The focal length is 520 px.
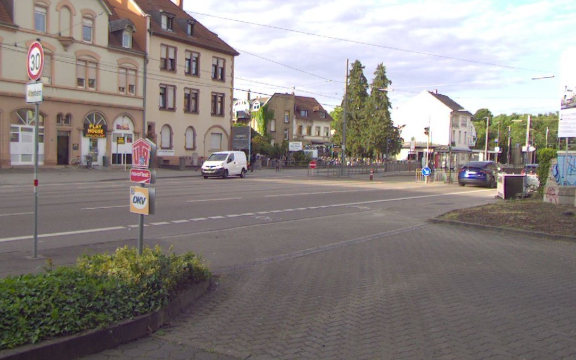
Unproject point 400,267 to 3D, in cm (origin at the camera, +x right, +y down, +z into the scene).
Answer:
(167, 127, 835)

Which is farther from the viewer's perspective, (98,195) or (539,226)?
(98,195)

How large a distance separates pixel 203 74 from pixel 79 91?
1459 centimetres

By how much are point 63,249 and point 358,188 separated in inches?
759

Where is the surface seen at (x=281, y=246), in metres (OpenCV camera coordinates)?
(-0.15, 1.22, 10.04)

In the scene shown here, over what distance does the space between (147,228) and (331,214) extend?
20.3ft

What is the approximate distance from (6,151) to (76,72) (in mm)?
8115

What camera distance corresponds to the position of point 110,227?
11.4 meters

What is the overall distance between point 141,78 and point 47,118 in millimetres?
9759

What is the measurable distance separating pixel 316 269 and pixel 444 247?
3182 millimetres

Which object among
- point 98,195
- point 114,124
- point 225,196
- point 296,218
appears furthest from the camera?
point 114,124

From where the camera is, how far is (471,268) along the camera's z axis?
325 inches

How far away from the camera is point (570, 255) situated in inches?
365

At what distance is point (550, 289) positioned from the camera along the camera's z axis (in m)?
6.91

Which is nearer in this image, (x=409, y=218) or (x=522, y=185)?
(x=409, y=218)

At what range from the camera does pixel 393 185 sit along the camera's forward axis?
29.7m

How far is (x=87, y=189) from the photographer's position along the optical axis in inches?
773

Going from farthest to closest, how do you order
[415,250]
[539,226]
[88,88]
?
[88,88] > [539,226] > [415,250]

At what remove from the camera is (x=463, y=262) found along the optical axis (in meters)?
8.61

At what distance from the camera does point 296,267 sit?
8.12m

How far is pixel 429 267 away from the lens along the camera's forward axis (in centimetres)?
832

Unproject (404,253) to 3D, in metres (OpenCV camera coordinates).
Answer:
(1.97, 1.22, 9.45)
